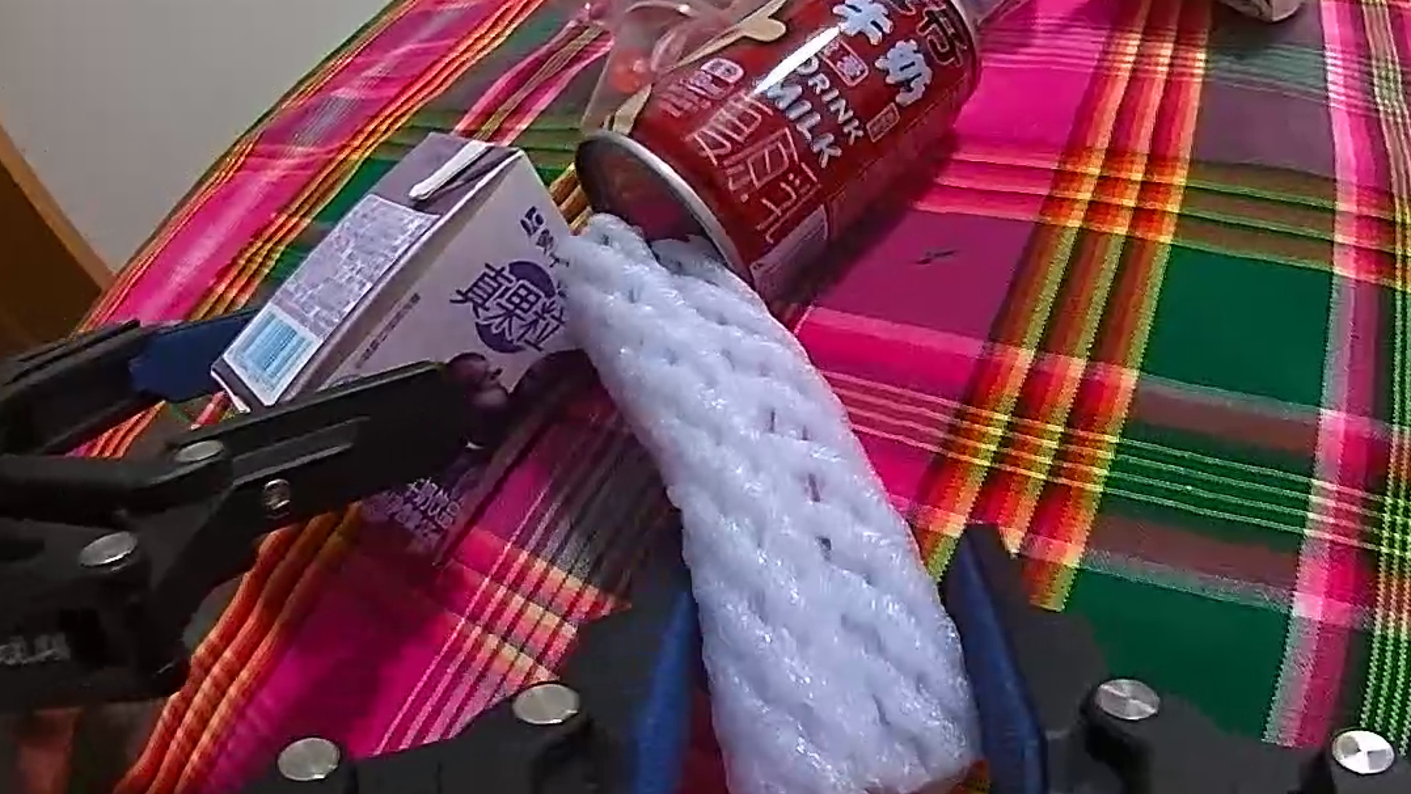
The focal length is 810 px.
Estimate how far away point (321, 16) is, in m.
0.968
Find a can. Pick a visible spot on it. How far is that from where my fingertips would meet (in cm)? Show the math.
Where the fingertips would meet: at (827, 575), depth ≈ 12.9 cm
Can: at (764, 146), depth ≈ 14.1 cm
Ahead = object depth − fingertip depth = 14.1 − 12.9 = 1.2 cm
Right of the fingertips ≈ -1.1 cm
Down from the fingertips ≈ -7.3 cm
Distance = √(ahead² + right² + down²) = √(1.2² + (-1.1)² + (-7.3)²) = 7.5 cm
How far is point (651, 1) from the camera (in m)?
0.203
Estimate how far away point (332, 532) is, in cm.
15.7
